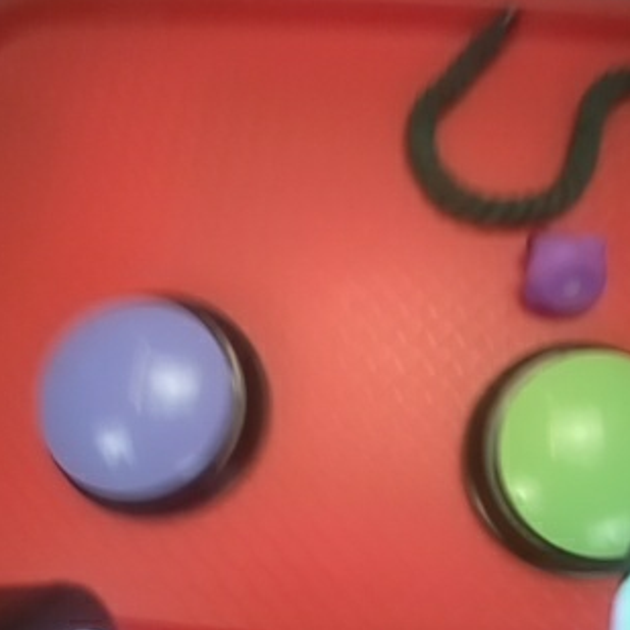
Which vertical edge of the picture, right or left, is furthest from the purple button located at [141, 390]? Right
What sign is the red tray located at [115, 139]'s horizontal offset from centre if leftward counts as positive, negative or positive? Positive
